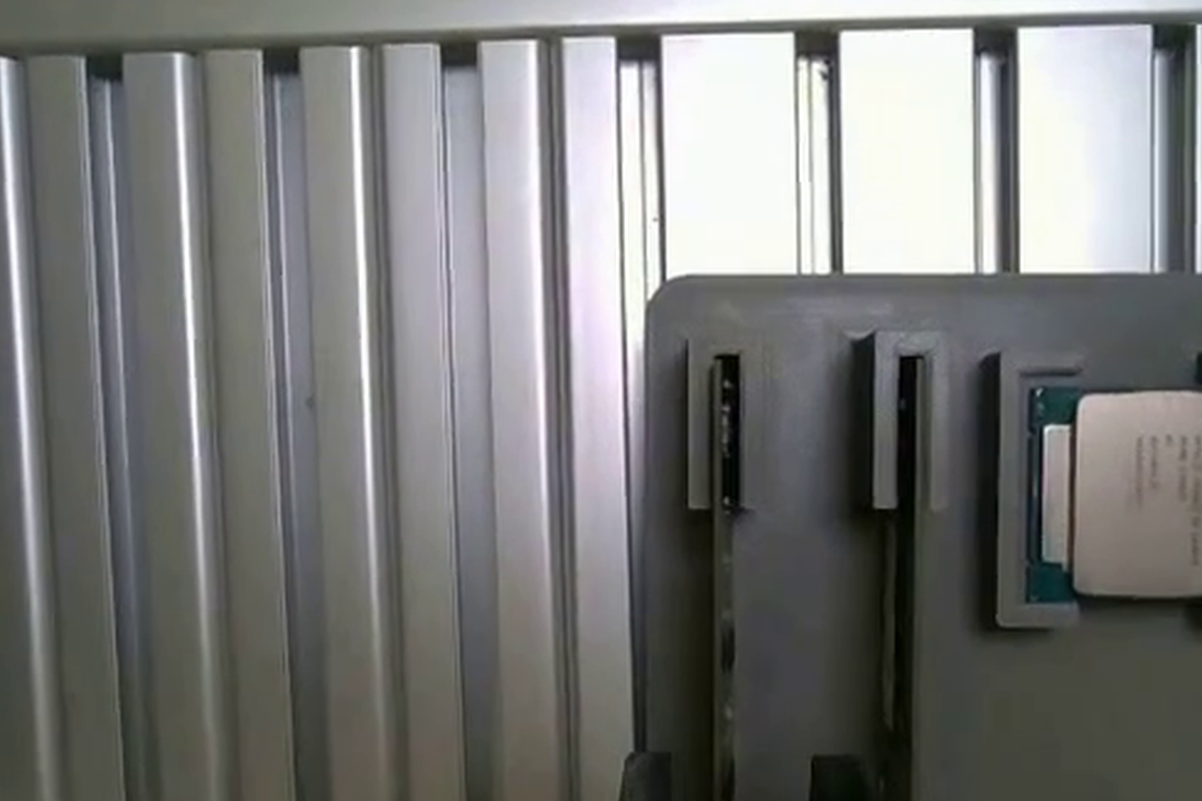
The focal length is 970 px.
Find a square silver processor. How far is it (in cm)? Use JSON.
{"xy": [1166, 458], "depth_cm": 19.5}
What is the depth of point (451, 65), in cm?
21.9
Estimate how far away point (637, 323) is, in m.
0.218
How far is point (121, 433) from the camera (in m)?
0.222
